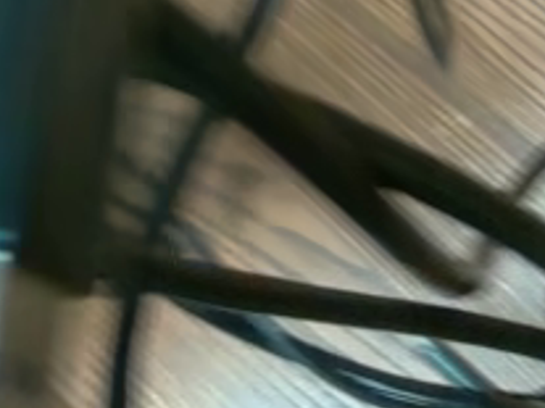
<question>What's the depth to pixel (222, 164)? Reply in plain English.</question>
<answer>The depth is 44.1 centimeters.</answer>
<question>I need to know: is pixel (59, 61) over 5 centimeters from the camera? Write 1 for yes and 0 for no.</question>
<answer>1</answer>
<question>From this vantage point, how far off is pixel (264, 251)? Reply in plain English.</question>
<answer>Estimated at 42.9 centimeters.</answer>
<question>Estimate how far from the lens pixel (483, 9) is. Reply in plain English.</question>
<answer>Roughly 38.0 centimeters from the viewpoint.</answer>
